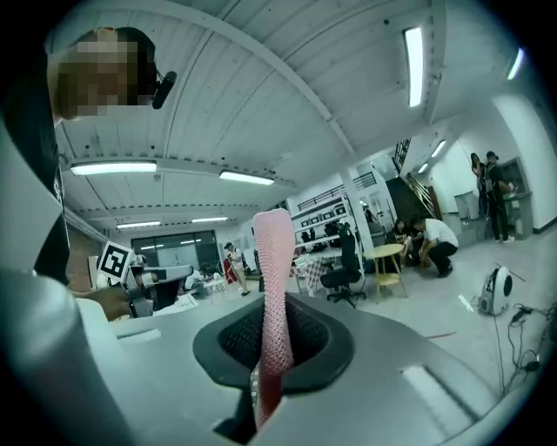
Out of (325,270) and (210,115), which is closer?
(210,115)

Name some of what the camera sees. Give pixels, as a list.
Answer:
- cloth [273,287]

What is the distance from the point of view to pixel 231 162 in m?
2.263

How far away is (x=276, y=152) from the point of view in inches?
93.39

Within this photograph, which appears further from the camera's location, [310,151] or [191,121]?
[310,151]

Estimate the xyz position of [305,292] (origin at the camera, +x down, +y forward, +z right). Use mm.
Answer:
(1470, 2692, 611)

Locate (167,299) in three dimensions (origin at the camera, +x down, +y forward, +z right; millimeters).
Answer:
(170, 226, -256)

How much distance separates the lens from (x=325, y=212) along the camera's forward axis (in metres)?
3.055

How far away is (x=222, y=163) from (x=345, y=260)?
2.719 meters

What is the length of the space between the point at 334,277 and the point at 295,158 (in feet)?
8.091

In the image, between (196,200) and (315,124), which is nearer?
(315,124)

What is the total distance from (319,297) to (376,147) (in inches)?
136.54

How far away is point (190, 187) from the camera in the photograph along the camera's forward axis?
2.556 metres

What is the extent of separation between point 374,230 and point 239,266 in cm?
369.9

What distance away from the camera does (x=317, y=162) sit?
3048 mm

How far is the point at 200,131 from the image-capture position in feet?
4.593

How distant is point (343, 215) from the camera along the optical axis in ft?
8.864

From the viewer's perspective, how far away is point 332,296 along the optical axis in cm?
195.7
